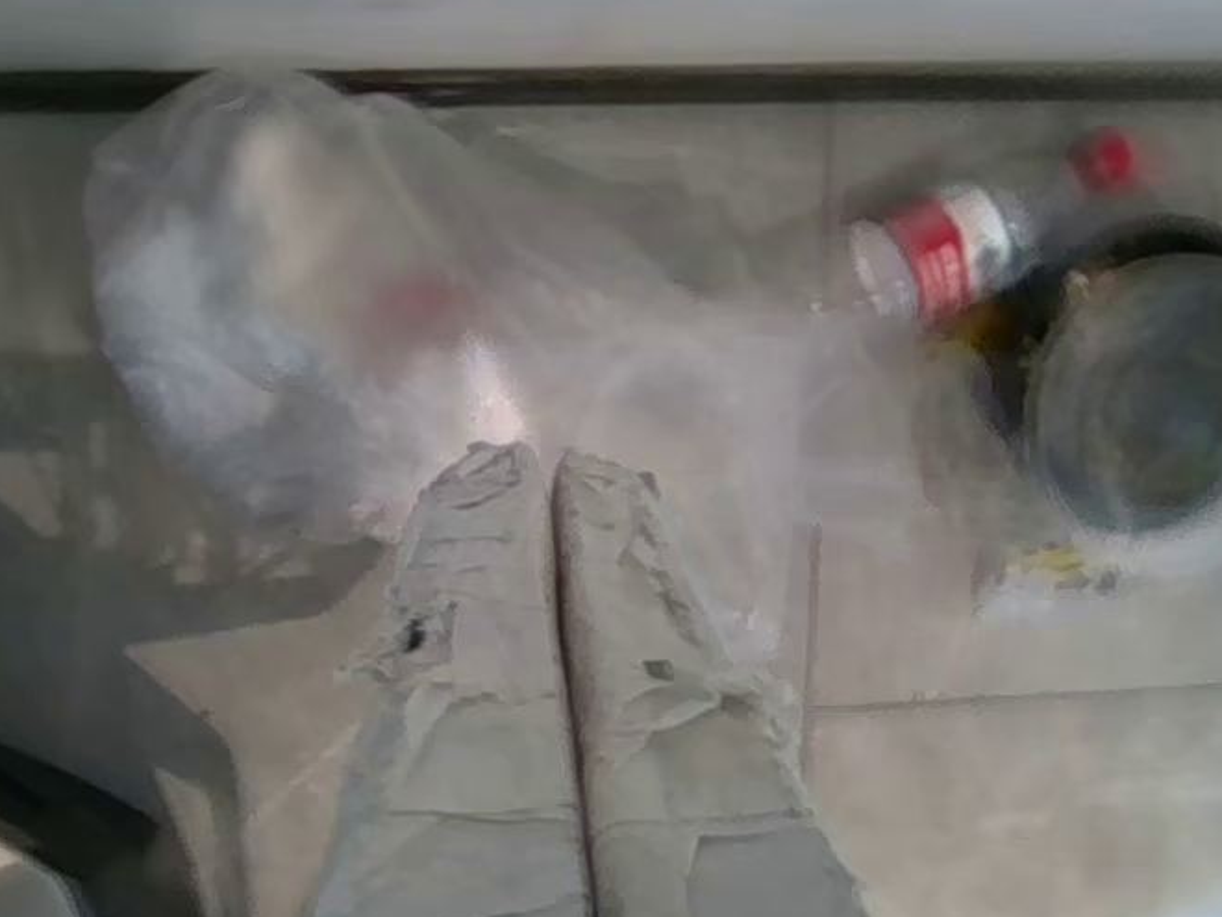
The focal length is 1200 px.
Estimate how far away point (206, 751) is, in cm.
71.2
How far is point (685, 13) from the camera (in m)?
0.53
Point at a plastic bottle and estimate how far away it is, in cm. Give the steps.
Pixel: (943, 252)
Endpoints: (862, 287), (1137, 167)
Size in the image = sqrt((1137 - 862)**2 + (287 - 167)**2) = 300 px
Real size ~ 17.0 cm
Depth = focal length * real size / size in the image = 1200 * 17.0 / 300 = 68.0 cm
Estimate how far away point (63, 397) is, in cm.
66.3
